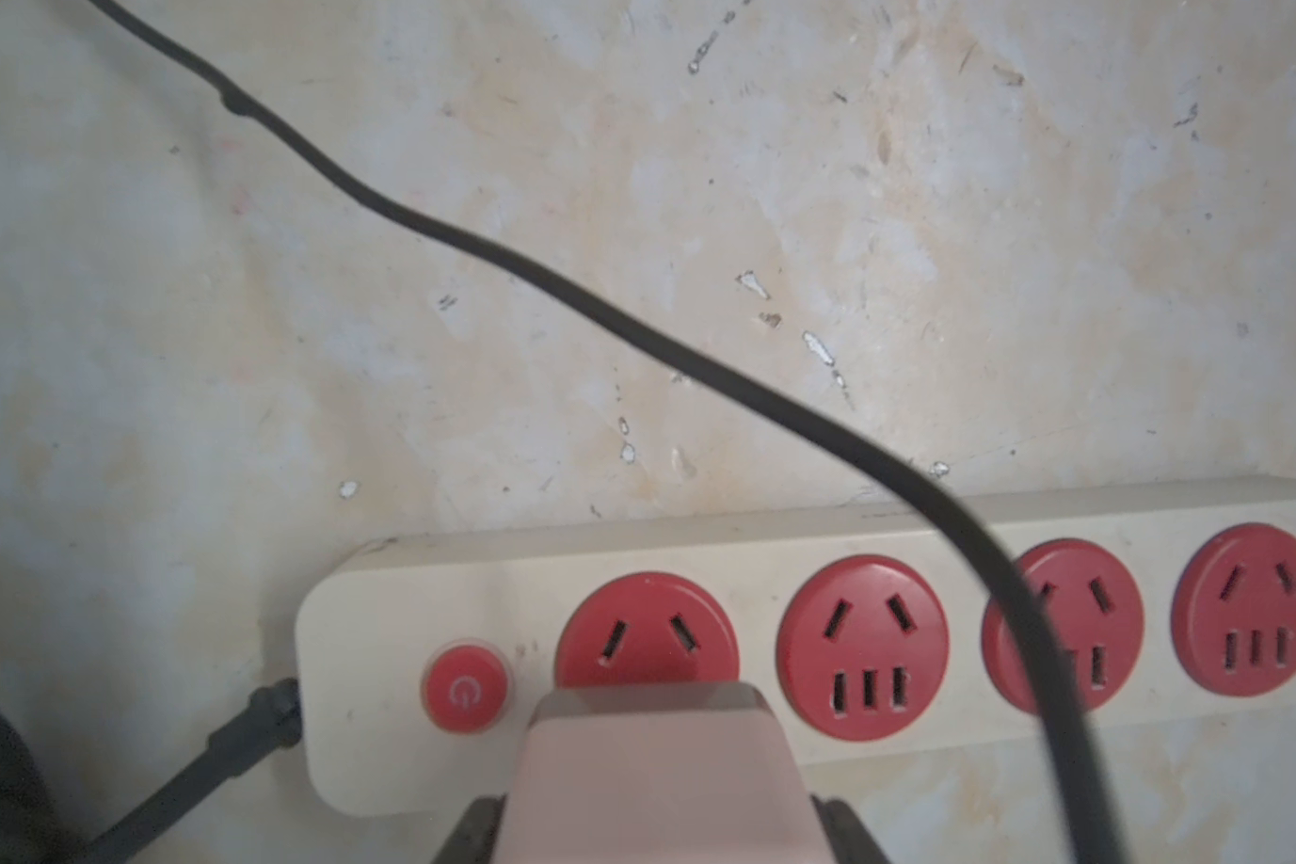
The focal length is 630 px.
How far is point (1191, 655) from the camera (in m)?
0.136
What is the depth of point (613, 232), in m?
0.141
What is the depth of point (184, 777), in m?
0.122
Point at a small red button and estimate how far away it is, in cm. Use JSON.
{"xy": [464, 680], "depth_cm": 11.8}
